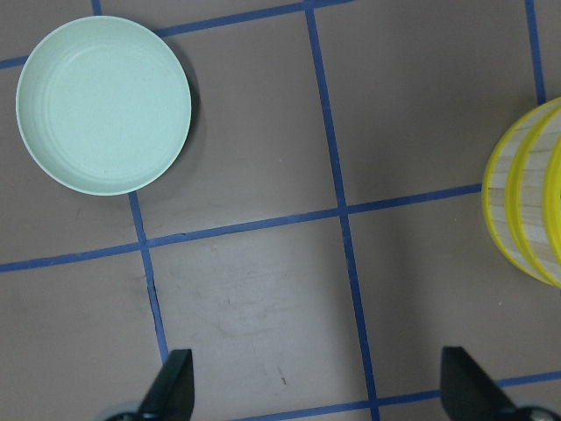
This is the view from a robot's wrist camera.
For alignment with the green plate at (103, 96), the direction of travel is left.
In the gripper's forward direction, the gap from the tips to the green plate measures 328 mm.
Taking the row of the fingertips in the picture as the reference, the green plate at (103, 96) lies above it.
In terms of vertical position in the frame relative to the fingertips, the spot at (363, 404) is further down.
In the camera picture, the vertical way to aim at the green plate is up.
